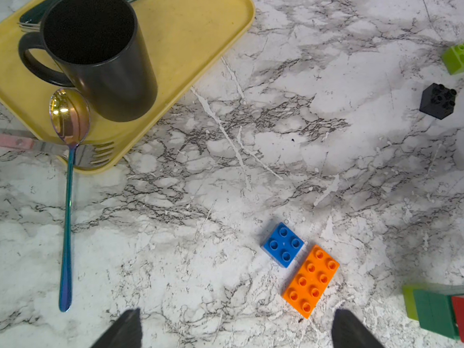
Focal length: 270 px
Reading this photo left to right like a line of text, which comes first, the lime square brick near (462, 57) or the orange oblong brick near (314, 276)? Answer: the orange oblong brick
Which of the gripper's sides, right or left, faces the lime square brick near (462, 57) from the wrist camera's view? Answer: right
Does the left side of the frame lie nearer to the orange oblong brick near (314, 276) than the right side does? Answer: no
